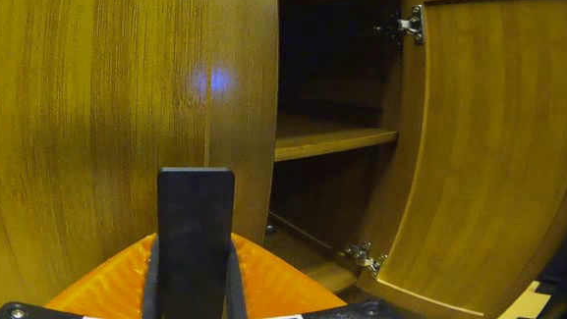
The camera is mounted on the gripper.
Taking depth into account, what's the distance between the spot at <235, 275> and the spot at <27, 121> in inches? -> Approximately 4.9 in.
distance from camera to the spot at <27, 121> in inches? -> Maybe 4.4 in.
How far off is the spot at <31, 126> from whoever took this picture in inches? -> Somewhere near 4.5 in.
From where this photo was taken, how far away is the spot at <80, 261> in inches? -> The depth is 5.7 in.
